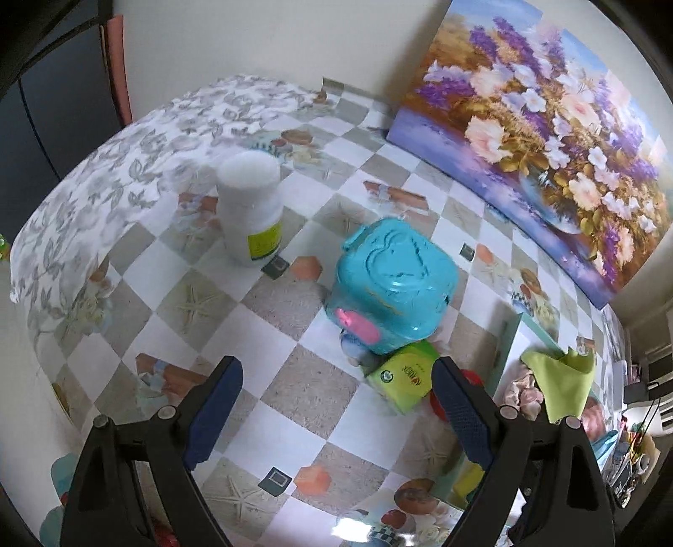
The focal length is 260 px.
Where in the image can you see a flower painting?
(547, 139)

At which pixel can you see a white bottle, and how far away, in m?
(250, 206), 0.180 m

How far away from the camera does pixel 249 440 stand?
7.14 inches

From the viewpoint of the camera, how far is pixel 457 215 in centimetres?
34.3

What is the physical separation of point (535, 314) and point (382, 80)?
0.512 meters

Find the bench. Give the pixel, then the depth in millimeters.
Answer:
[278,337], 226 millimeters

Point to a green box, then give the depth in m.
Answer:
(404, 379), 0.206 m

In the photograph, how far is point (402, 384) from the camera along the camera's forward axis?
20.3 cm

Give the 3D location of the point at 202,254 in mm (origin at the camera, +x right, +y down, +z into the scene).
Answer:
(-140, -36, 245)

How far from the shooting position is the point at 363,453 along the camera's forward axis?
0.193m

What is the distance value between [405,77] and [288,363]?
0.534m

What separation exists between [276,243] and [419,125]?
1.063ft

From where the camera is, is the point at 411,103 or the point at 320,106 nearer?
the point at 411,103

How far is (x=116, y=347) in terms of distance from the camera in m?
0.184

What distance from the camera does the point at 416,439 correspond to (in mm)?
205

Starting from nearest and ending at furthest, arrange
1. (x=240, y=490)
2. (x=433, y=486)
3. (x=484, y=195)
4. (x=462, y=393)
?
(x=462, y=393) < (x=240, y=490) < (x=433, y=486) < (x=484, y=195)

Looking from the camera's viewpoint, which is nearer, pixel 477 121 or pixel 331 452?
pixel 331 452

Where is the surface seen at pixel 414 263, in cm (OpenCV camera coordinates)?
(5.6, -1.8, 17.7)

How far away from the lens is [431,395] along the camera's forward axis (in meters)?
0.223

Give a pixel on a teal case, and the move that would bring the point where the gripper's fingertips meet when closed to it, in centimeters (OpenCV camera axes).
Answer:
[391, 282], offset (3.7, -3.9, 3.7)

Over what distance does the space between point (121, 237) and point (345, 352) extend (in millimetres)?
299

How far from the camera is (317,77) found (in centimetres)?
43.6
